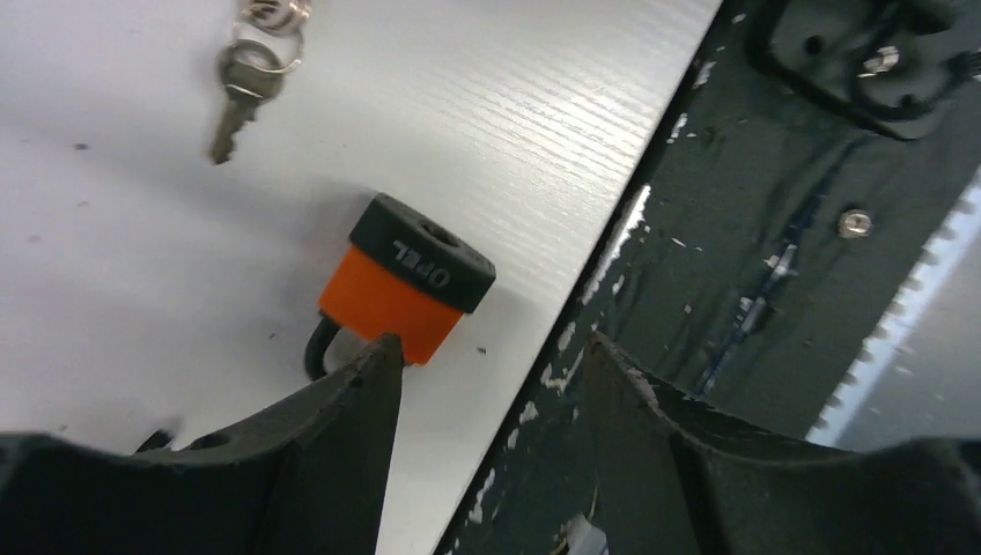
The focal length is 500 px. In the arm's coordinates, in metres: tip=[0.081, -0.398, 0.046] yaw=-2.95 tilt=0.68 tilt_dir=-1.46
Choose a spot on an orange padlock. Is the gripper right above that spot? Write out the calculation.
Orange padlock: at (413, 278)
Spot straight below the gripper: (486, 310)
Offset right in the picture ≈ -0.023 m
Offset up in the picture ≈ 0.018 m
Picture right, in the arm's axes = (cos(yaw), sin(yaw)) = (cos(-2.95), sin(-2.95)) = (-0.982, -0.190)
Picture up, in the arm's axes = (-sin(yaw), cos(yaw)) = (0.190, -0.982)
Move = offset right × picture right + offset up × picture up = -0.023 × (-0.982, -0.190) + 0.018 × (0.190, -0.982) = (0.026, -0.013) m
Target = tip + move = (0.081, -0.398) + (0.026, -0.013) = (0.107, -0.411) m
Distance to move = √(0.026² + (-0.013)²) = 0.029 m
Lined up (within 0.02 m)? 0.029 ≥ 0.02, so no
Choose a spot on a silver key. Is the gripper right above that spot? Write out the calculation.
Silver key: at (250, 64)
Spot straight below the gripper: (486, 310)
Offset right in the picture ≈ -0.073 m
Offset up in the picture ≈ 0.084 m
Picture right, in the arm's axes = (cos(yaw), sin(yaw)) = (cos(-2.95), sin(-2.95)) = (-0.982, -0.190)
Picture up, in the arm's axes = (-sin(yaw), cos(yaw)) = (0.190, -0.982)
Move = offset right × picture right + offset up × picture up = -0.073 × (-0.982, -0.190) + 0.084 × (0.190, -0.982) = (0.088, -0.069) m
Target = tip + move = (0.081, -0.398) + (0.088, -0.069) = (0.169, -0.467) m
Distance to move = √(0.088² + (-0.069)²) = 0.112 m
Lined up (within 0.02 m)? 0.112 ≥ 0.02, so no
